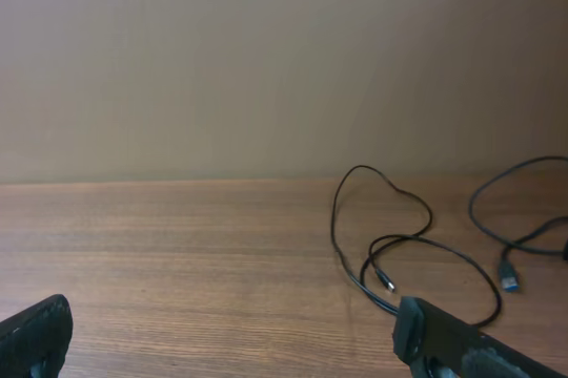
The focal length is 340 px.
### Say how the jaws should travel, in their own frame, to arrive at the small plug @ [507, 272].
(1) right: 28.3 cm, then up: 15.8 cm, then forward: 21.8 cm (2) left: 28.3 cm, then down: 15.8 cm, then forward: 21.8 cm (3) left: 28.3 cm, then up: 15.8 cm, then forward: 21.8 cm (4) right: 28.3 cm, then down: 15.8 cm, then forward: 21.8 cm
4

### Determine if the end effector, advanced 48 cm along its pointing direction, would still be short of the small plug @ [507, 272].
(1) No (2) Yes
1

